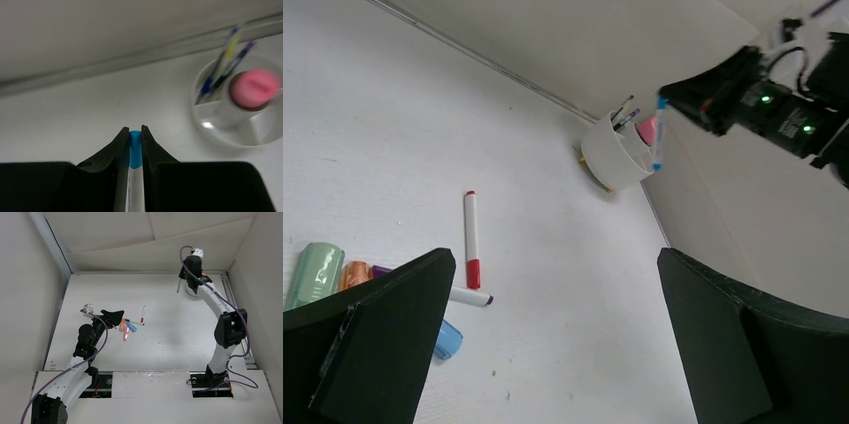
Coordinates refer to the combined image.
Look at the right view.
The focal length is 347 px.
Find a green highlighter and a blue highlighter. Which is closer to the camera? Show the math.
Green highlighter: at (314, 275), depth ≈ 24.7 cm
Blue highlighter: at (446, 337), depth ≈ 30.1 cm
Depths: 24.7 < 30.1
Answer: green highlighter
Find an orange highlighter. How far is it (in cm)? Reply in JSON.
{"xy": [354, 275], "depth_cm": 27.3}
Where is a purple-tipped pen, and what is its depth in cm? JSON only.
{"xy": [470, 297], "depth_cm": 34.6}
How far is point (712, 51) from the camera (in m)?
0.789
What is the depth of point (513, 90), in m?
0.631
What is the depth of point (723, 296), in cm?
9.0
